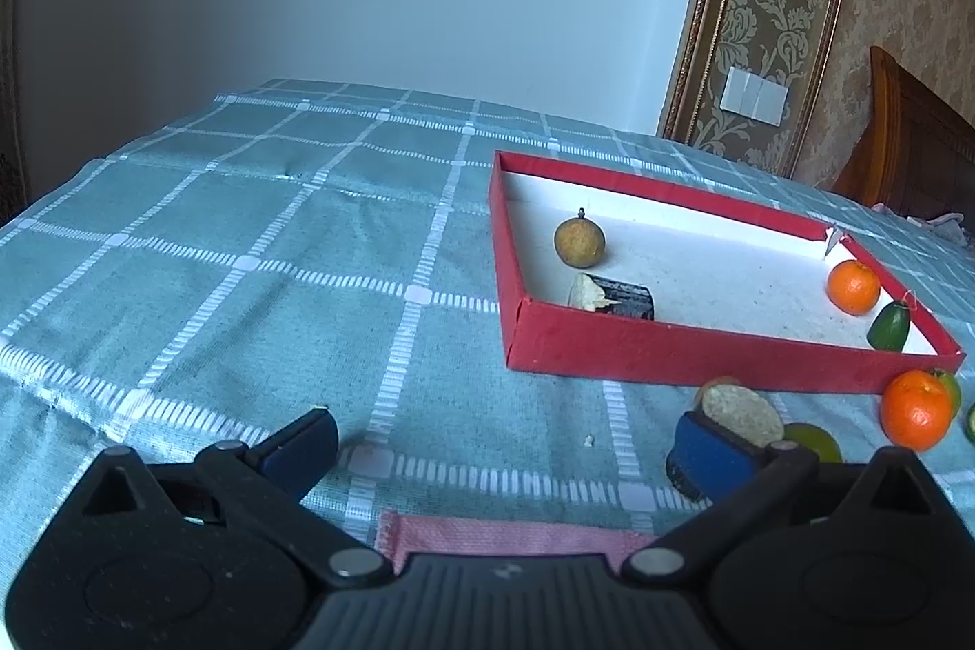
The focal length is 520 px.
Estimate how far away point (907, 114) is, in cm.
100.5
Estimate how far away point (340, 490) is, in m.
0.143
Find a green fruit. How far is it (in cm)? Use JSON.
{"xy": [887, 333], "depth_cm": 27.8}
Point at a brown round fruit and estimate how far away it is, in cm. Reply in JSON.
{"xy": [577, 240], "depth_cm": 27.9}
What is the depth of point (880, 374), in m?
0.224
